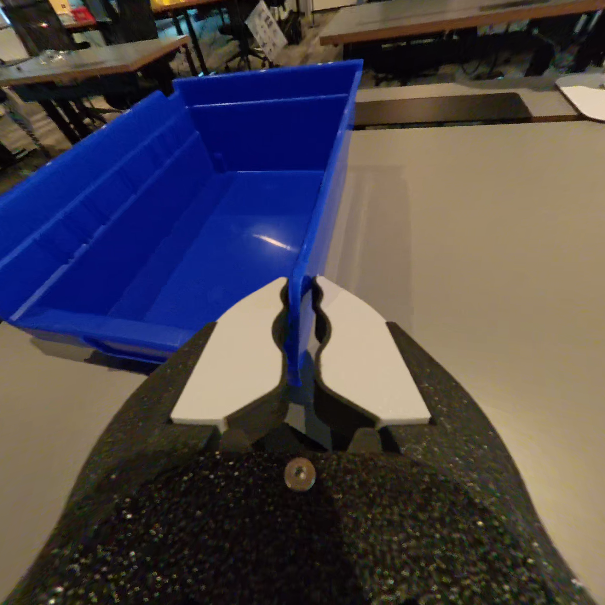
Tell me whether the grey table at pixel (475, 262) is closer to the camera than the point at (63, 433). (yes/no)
No.
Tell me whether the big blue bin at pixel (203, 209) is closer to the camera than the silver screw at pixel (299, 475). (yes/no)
No.
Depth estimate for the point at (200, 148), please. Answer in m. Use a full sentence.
The distance between the lens and the point at (200, 148) is 0.325 m.
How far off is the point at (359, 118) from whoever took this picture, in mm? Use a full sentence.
The point at (359, 118) sits 411 mm from the camera.
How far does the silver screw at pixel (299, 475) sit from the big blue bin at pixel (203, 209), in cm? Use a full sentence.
The segment joining the big blue bin at pixel (203, 209) and the silver screw at pixel (299, 475) has a length of 31.9 cm.
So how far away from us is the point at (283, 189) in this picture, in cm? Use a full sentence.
Seen from the camera, the point at (283, 189) lies at a depth of 31.3 cm.
